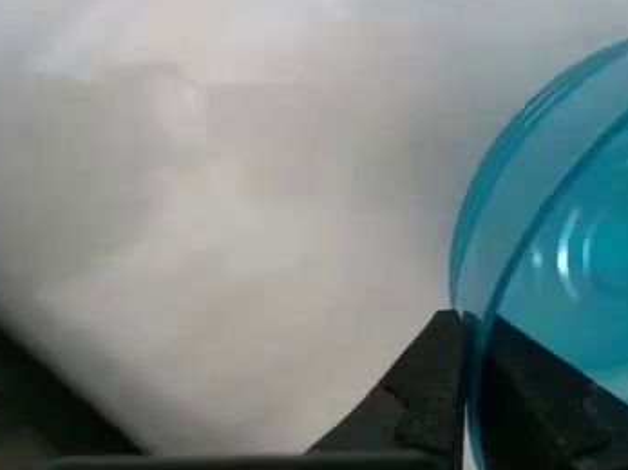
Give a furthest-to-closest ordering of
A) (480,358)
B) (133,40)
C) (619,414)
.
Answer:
(133,40) → (480,358) → (619,414)

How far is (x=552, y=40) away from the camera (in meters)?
0.145

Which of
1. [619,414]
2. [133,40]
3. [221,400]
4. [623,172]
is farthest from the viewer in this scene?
[221,400]

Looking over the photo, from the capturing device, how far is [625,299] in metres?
0.141

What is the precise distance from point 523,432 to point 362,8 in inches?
4.56

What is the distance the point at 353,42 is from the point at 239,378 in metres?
0.104

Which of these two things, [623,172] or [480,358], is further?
[623,172]

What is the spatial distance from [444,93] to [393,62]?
0.051ft

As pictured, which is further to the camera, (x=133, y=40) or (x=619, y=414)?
(x=133, y=40)

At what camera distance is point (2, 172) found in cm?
17.1

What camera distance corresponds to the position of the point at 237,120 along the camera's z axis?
160 mm

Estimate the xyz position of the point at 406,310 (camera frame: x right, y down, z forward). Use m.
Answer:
(0.028, 0.022, 0.172)

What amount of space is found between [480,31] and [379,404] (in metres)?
0.112

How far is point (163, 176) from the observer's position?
0.166 metres

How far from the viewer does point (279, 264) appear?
171 millimetres

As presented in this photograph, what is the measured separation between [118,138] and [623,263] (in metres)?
0.136

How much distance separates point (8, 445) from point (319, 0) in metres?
0.147

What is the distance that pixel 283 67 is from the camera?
0.155 m

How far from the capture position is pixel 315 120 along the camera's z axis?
0.519 ft

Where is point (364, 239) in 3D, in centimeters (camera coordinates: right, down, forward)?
(1.5, 0.1, 16.7)

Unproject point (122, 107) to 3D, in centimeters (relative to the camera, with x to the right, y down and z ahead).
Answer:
(-4.9, -3.3, 16.2)

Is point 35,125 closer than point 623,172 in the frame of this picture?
No

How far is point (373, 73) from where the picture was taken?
153 millimetres
